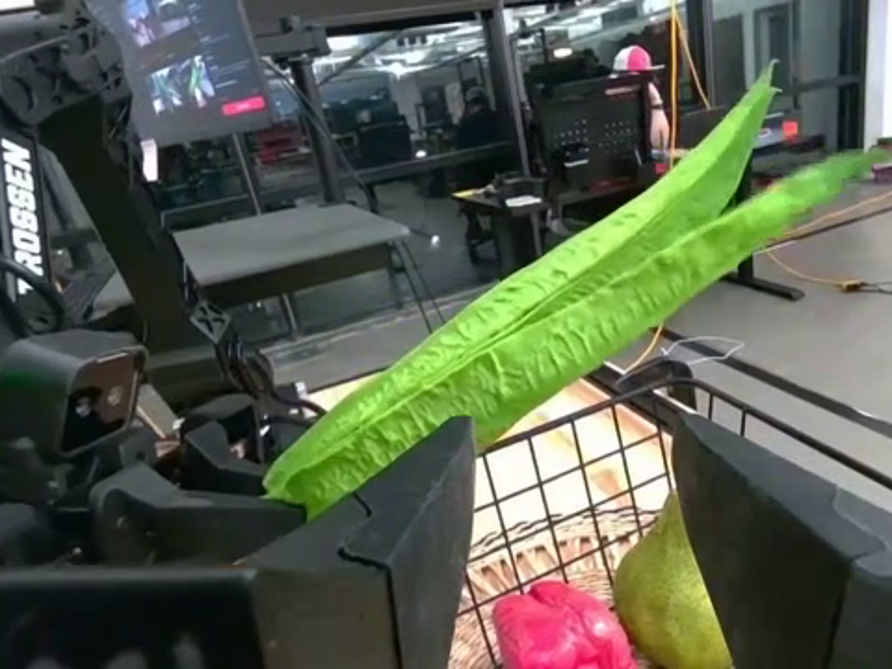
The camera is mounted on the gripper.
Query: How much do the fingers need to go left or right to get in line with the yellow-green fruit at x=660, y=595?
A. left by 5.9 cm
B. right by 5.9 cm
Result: B
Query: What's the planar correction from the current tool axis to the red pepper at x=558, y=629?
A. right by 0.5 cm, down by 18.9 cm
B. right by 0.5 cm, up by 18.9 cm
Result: A
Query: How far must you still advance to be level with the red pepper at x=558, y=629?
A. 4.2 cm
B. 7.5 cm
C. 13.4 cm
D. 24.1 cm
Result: C
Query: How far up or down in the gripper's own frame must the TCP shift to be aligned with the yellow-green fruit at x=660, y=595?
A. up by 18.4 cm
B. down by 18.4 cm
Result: B
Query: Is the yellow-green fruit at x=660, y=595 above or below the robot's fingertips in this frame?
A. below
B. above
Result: A
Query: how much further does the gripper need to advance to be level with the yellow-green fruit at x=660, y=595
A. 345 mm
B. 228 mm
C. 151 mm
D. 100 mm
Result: C
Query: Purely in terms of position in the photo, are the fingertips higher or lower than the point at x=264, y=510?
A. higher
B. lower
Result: A
